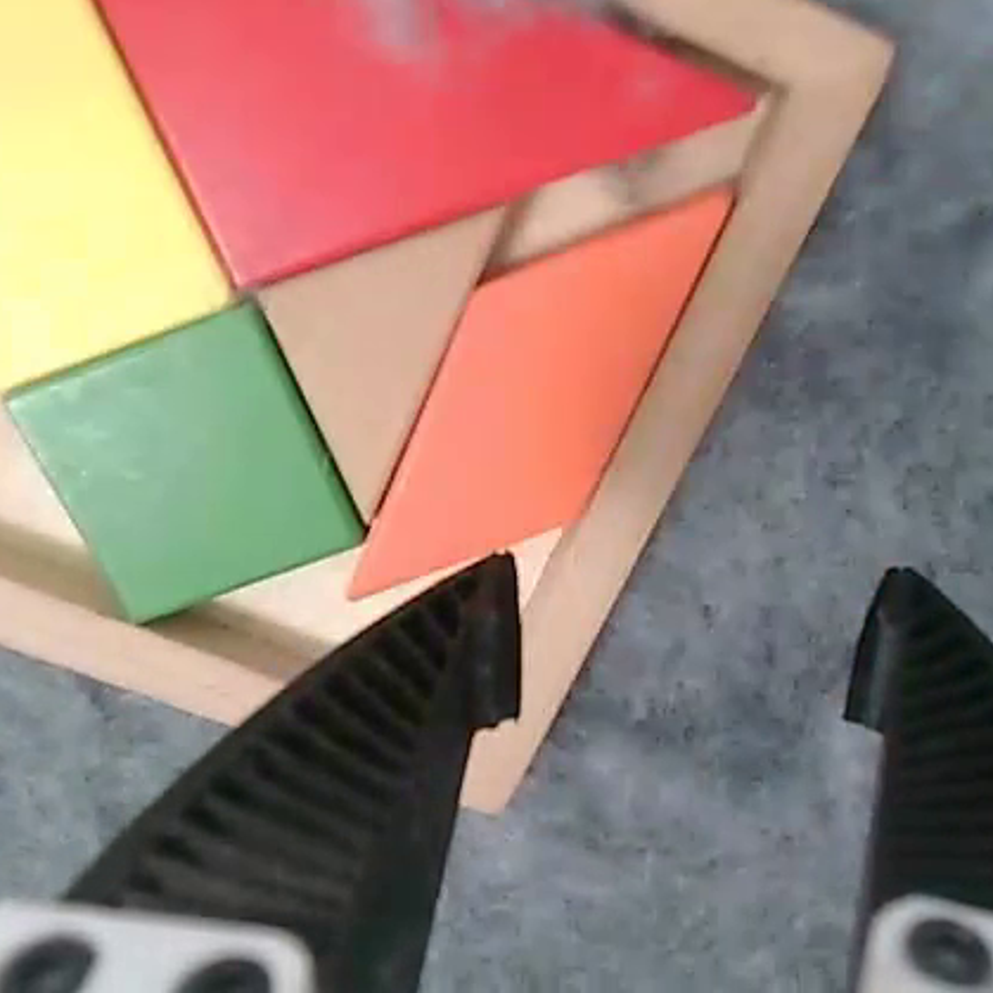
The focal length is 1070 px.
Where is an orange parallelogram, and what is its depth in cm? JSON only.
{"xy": [536, 389], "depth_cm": 14.1}
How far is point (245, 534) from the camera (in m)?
0.144
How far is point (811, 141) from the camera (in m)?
0.132
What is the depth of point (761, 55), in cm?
12.9
